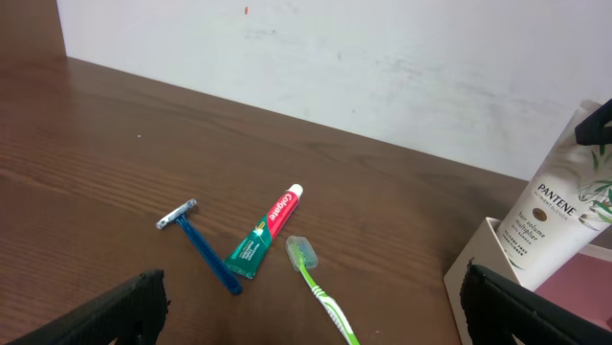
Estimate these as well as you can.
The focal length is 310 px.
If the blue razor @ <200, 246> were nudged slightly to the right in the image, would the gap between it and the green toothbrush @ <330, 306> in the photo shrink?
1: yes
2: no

1: yes

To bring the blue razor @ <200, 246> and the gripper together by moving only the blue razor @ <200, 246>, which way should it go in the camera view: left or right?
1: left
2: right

2: right

